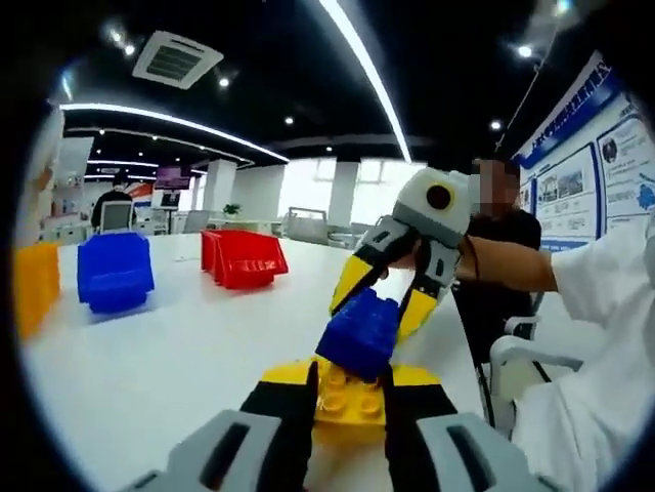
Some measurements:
Query: What's the minimum gripper opening that fits around the blue block at pixel [360, 334]?
Result: 3.2 centimeters
Query: Length of the straight line joining the blue block at pixel [360, 334] and the white table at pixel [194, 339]?
Result: 16.4 centimeters
Query: Which object, the white table or the yellow block at pixel [347, 398], has more distance to the camera?
Result: the white table
